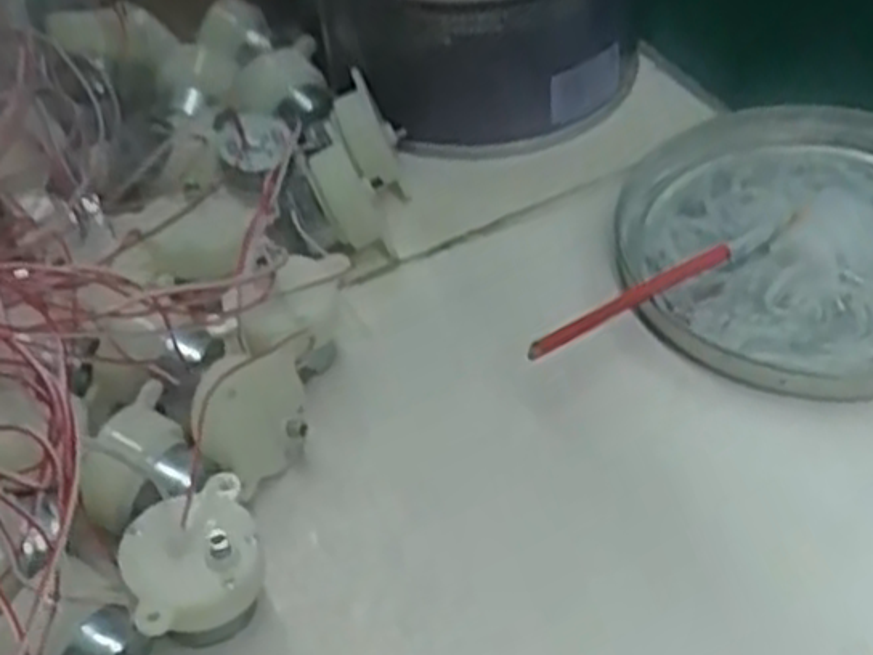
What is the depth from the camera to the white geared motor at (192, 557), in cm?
27.6
